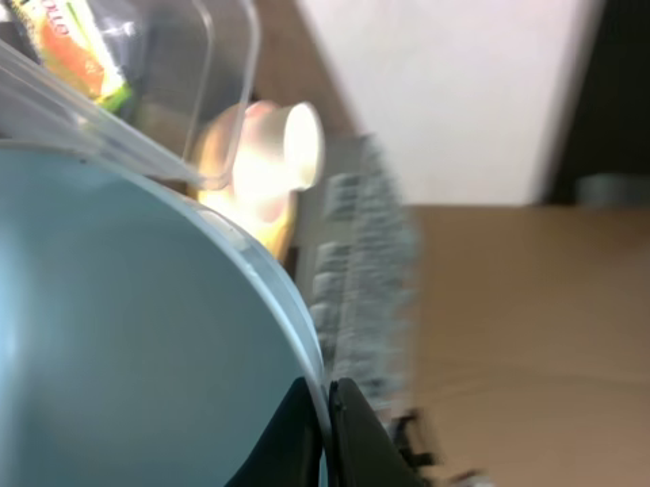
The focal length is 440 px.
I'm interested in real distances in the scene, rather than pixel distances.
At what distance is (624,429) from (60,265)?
47.27 inches

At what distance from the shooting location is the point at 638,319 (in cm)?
102.9

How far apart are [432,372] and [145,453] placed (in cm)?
110.3

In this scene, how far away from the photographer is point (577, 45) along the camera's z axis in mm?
615

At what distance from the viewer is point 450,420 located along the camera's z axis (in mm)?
1094

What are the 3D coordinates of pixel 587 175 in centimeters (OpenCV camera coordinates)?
(60.3, -15.7, 101.3)

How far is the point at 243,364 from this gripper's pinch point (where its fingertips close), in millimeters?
29

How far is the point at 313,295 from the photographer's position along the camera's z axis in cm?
55.6

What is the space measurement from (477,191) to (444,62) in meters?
0.527

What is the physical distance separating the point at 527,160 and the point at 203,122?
840 millimetres

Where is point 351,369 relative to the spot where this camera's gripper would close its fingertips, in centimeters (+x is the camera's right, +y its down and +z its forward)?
(4.2, 15.8, 57.0)

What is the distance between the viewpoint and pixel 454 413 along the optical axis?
1095 millimetres

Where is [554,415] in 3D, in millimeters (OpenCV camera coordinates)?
(536, 404, 1026)

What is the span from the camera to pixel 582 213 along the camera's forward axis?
3.751 ft

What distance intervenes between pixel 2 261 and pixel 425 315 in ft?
3.773

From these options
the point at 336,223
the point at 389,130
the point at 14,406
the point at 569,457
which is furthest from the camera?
the point at 569,457

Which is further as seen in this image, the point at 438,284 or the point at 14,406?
the point at 438,284

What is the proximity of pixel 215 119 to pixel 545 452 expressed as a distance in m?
1.085

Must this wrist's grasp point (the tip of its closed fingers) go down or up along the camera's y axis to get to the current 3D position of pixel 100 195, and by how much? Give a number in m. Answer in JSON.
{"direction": "up", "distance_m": 0.045}

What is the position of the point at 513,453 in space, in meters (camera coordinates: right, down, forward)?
(0.444, 0.495, 1.030)

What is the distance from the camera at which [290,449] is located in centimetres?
6.3

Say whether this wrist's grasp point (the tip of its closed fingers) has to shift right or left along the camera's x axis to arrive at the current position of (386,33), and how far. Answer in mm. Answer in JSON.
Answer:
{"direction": "right", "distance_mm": 91}

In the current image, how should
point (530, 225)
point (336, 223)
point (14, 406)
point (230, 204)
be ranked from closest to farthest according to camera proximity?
point (14, 406)
point (230, 204)
point (336, 223)
point (530, 225)

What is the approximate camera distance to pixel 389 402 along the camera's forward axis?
87.0 centimetres

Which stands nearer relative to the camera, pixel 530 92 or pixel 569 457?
pixel 530 92

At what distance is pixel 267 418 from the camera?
0.380ft
